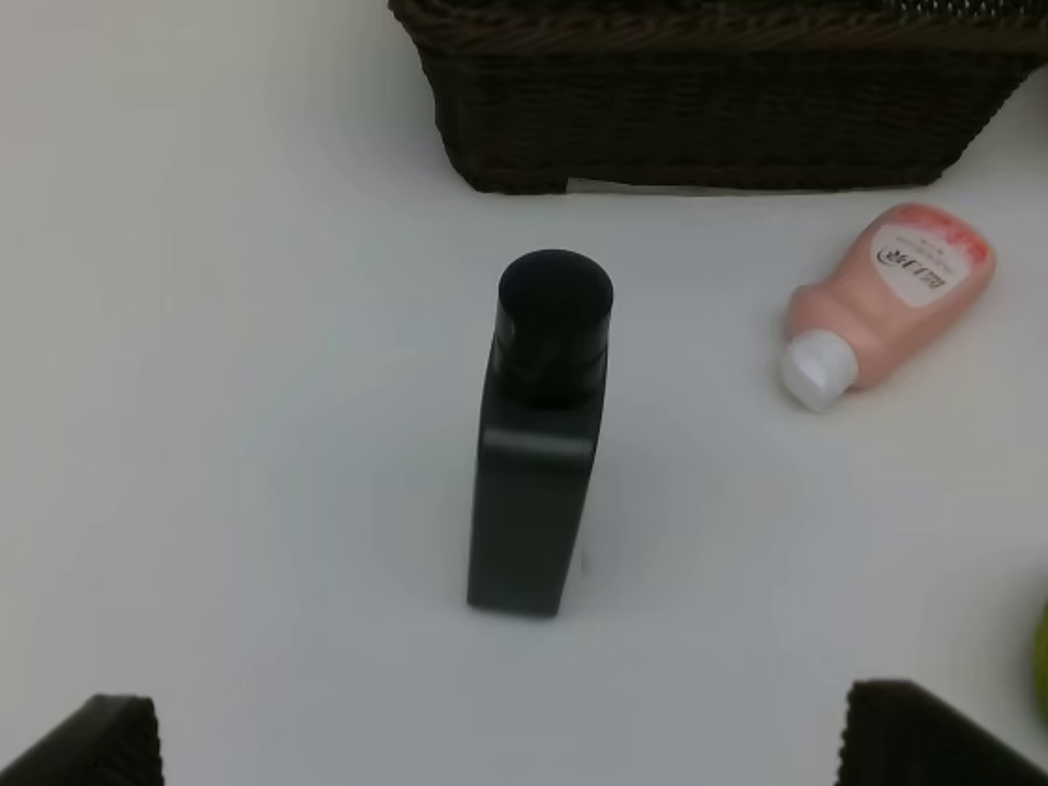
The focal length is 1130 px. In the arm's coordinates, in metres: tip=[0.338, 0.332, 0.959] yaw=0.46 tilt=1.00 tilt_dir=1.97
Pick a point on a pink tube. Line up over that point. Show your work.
Pink tube: at (891, 295)
Where the gripper would land: below the picture
Gap right in the picture ≈ 0.189 m
Gap up in the picture ≈ 0.266 m
Picture right, in the arm's axes = (cos(yaw), sin(yaw)) = (cos(0.46), sin(0.46)) = (0.896, 0.444)
Picture up, in the arm's axes = (-sin(yaw), cos(yaw)) = (-0.444, 0.896)
Move = gap right × picture right + gap up × picture up = 0.189 × (0.896, 0.444) + 0.266 × (-0.444, 0.896) = (0.051, 0.322) m
New position = tip + move = (0.338, 0.332) + (0.051, 0.322) = (0.389, 0.654) m
Distance to move = √(0.051² + 0.322²) = 0.326 m
Lined up to begin with (within 0.02 m)? 0.326 ≥ 0.02, so no
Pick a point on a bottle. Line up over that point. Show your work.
Bottle: at (533, 449)
Where the gripper would land: below the picture
Gap right in the picture ≈ 0.028 m
Gap up in the picture ≈ 0.133 m
Picture right, in the arm's axes = (cos(yaw), sin(yaw)) = (cos(0.46), sin(0.46)) = (0.896, 0.444)
Picture up, in the arm's axes = (-sin(yaw), cos(yaw)) = (-0.444, 0.896)
Move = gap right × picture right + gap up × picture up = 0.028 × (0.896, 0.444) + 0.133 × (-0.444, 0.896) = (-0.034, 0.132) m
New position = tip + move = (0.338, 0.332) + (-0.034, 0.132) = (0.304, 0.464) m
Distance to move = √((-0.034)² + 0.132²) = 0.136 m
Lined up to begin with (within 0.02 m)? 0.136 ≥ 0.02, so no
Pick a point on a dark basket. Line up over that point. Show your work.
Dark basket: at (705, 90)
Where the gripper would land: below the picture
Gap right in the picture ≈ 0.114 m
Gap up in the picture ≈ 0.345 m
Picture right, in the arm's axes = (cos(yaw), sin(yaw)) = (cos(0.46), sin(0.46)) = (0.896, 0.444)
Picture up, in the arm's axes = (-sin(yaw), cos(yaw)) = (-0.444, 0.896)
Move = gap right × picture right + gap up × picture up = 0.114 × (0.896, 0.444) + 0.345 × (-0.444, 0.896) = (-0.051, 0.360) m
New position = tip + move = (0.338, 0.332) + (-0.051, 0.360) = (0.287, 0.692) m
Distance to move = √((-0.051)² + 0.360²) = 0.364 m
Lined up to begin with (within 0.02 m)? 0.364 ≥ 0.02, so no
